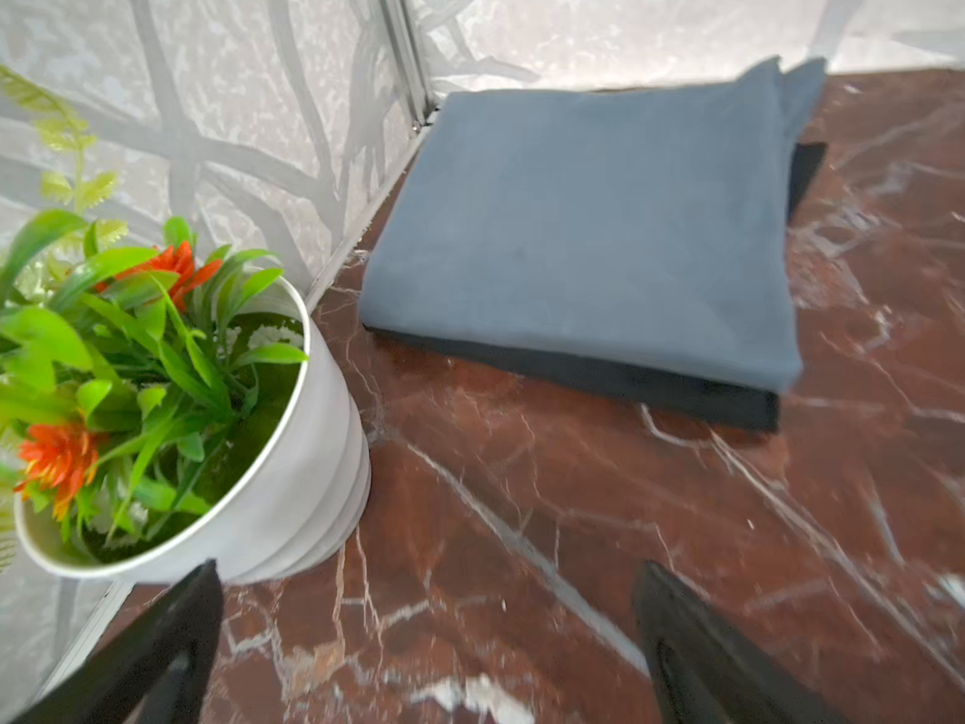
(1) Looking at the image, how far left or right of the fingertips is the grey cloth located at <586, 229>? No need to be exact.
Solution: 0.10 m to the right
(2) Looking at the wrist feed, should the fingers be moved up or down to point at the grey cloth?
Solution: up
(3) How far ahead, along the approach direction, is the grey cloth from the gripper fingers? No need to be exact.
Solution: 0.19 m
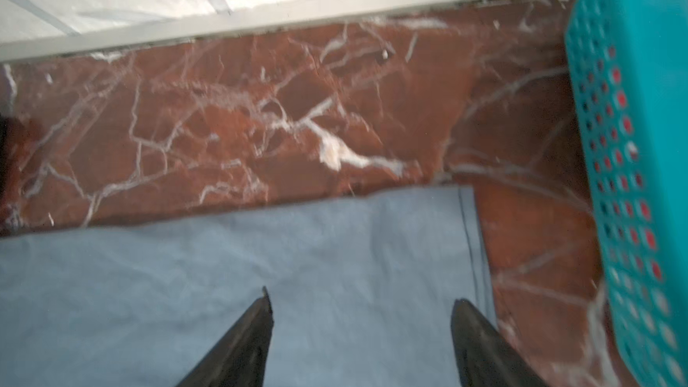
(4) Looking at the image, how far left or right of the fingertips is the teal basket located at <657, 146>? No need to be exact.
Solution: 0.11 m to the right
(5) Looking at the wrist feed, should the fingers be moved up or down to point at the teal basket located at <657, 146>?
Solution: up
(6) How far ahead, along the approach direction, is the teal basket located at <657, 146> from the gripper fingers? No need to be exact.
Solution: 0.02 m
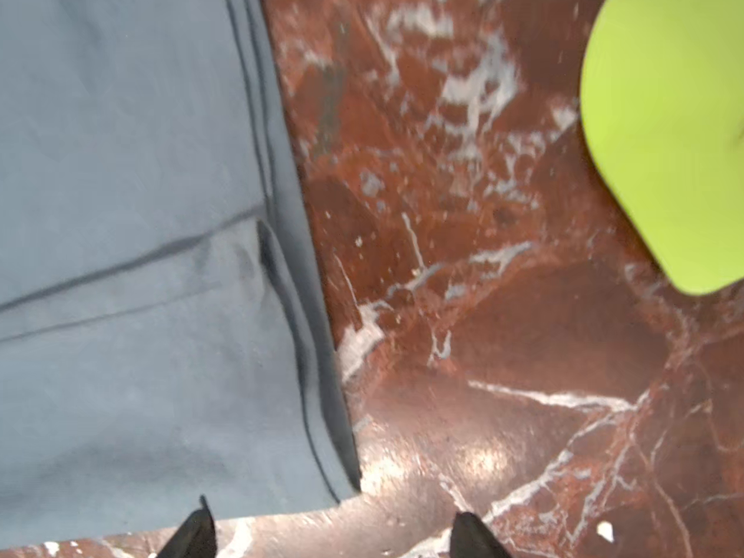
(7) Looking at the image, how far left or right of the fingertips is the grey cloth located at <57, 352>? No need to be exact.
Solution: 0.11 m to the left
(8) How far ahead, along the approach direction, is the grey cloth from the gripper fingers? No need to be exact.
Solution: 0.08 m
